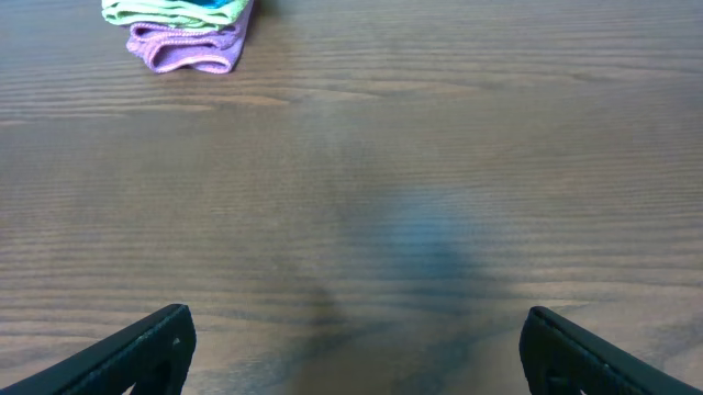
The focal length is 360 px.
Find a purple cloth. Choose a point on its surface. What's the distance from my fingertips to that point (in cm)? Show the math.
Where the fingertips would meet: at (351, 324), depth ≈ 9.5 cm
Purple cloth: at (171, 48), depth ≈ 31.5 cm
Forward = object depth − fingertip depth = 31.5 − 9.5 = 22.0 cm
Right of the fingertips ≈ -16.2 cm
Down from the fingertips ≈ -16.7 cm
Total distance = √(forward² + right² + down²) = √(22.0² + (-16.2)² + (-16.7)²) = 32.0 cm
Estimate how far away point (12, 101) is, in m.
0.312
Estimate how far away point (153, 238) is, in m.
0.227
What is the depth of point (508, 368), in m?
0.177
